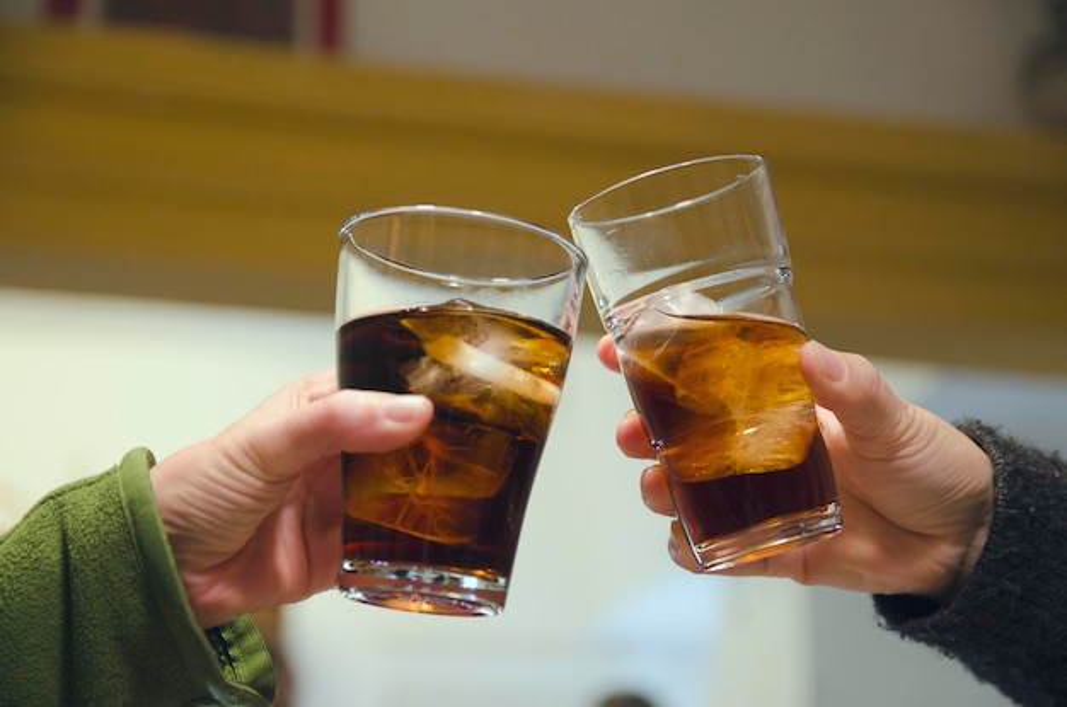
Estimate the true distance between the glass rim at [466, 215] and the drinking glass at [713, 353].
[A] 90 millimeters
[B] 178 millimeters
[C] 352 millimeters
[D] 694 millimeters
=> [A] 90 millimeters
In this photo, does the glass rim at [466, 215] lie less than 1000 millimeters from the point the shot was taken from?
[A] No
[B] Yes
=> [B] Yes
Please tell me the depth of the drinking glass at [713, 353] as seen from the camera.
[A] 781 millimeters
[B] 552 millimeters
=> [B] 552 millimeters
What's the depth of the spot at pixel [109, 580] in this frame?
[A] 553 millimeters
[B] 1965 millimeters
[C] 293 millimeters
[D] 1042 millimeters
=> [A] 553 millimeters
Estimate the distance between the camera and the spot at pixel [166, 598].
[A] 956 millimeters
[B] 551 millimeters
=> [B] 551 millimeters
How far is the spot at pixel [31, 568] to the spot at pixel [109, 580]?
[A] 14 millimeters
[B] 52 millimeters
[C] 27 millimeters
=> [C] 27 millimeters
